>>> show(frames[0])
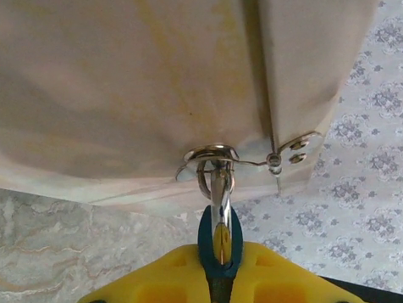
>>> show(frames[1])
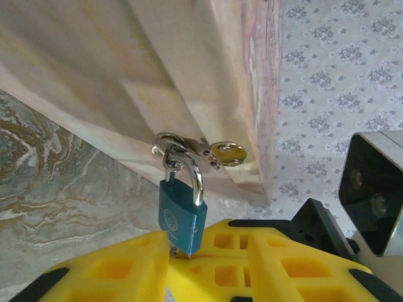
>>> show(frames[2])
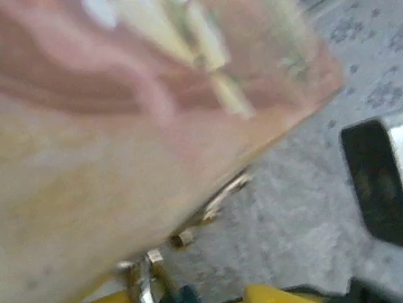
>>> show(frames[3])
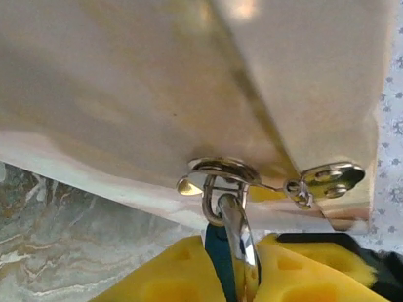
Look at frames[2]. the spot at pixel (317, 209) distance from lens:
0.416 m
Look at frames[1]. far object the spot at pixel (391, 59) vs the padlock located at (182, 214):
The spot at pixel (391, 59)
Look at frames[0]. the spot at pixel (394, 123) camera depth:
0.589 m
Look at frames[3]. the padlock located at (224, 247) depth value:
0.089 m
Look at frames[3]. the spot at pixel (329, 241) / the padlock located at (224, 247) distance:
0.081 m
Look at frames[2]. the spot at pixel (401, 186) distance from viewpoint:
0.127 m
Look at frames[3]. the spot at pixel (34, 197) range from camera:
0.138 m
